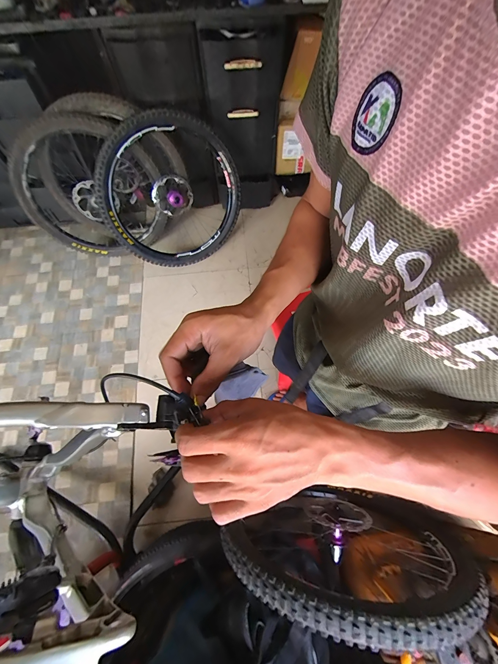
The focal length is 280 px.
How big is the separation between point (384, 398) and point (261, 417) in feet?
0.71

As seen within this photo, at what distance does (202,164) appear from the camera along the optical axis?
137.3 centimetres

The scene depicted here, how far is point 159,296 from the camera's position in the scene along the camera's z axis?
153.0 centimetres

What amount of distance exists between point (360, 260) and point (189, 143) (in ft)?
4.29

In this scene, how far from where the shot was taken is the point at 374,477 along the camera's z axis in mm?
249

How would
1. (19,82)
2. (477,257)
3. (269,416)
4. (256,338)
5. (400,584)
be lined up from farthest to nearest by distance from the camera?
(19,82) → (400,584) → (256,338) → (269,416) → (477,257)

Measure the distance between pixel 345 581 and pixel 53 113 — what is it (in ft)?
6.31

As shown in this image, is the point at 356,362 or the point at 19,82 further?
the point at 19,82

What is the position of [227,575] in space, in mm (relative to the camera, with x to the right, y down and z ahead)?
(-64, 711, 816)

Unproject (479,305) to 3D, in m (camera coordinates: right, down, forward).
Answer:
(0.151, -0.017, 0.183)

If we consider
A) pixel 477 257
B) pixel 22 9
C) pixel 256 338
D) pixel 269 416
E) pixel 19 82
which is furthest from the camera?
pixel 19 82

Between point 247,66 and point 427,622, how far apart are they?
163.6cm

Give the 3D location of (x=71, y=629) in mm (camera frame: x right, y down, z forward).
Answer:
(-135, 227, 213)

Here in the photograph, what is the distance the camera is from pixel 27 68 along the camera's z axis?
1071 millimetres

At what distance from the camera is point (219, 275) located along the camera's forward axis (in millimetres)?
1551

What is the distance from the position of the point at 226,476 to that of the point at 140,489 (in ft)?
3.87

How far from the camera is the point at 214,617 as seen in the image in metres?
0.65

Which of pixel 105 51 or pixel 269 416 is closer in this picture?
pixel 269 416

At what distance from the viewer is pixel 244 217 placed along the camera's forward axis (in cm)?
167.0

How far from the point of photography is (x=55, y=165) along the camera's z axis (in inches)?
50.37

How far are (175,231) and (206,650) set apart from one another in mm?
1668

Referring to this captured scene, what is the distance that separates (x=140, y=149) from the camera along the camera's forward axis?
3.926ft
